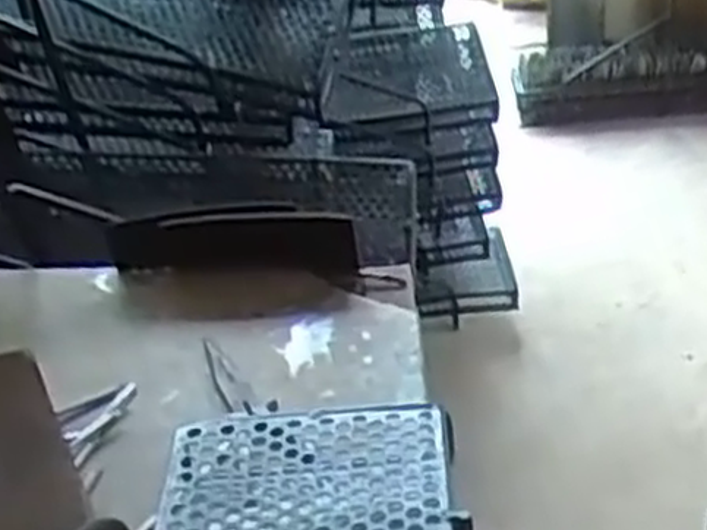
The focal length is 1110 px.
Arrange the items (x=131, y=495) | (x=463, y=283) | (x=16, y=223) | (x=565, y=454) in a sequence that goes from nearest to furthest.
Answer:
(x=131, y=495) → (x=16, y=223) → (x=565, y=454) → (x=463, y=283)

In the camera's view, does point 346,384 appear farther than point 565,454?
No

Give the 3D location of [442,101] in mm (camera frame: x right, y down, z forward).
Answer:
(117, -212, 1453)

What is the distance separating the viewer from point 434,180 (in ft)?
5.039

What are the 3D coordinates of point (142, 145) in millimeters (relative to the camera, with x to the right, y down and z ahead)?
(-211, -120, 1168)

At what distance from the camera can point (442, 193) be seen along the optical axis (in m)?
1.558

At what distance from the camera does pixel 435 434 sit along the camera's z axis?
58.4 cm

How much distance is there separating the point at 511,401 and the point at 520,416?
3.4 cm

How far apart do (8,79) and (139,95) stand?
0.402 ft

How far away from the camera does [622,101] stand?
2.224m

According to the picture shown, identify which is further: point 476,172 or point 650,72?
point 650,72

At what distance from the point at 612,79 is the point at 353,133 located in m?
0.986

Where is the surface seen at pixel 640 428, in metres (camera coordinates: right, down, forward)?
(0.386, 0.220, 1.460)

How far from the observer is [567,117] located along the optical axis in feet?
7.310

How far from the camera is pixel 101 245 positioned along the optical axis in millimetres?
887

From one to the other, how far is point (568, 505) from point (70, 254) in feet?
2.376

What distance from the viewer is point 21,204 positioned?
872 mm

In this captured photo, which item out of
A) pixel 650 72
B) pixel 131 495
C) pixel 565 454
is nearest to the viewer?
pixel 131 495

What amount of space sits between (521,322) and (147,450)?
3.332ft

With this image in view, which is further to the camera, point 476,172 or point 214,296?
point 476,172

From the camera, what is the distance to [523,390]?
1.562 m

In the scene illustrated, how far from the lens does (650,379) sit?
5.056 feet

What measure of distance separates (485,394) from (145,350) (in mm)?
825
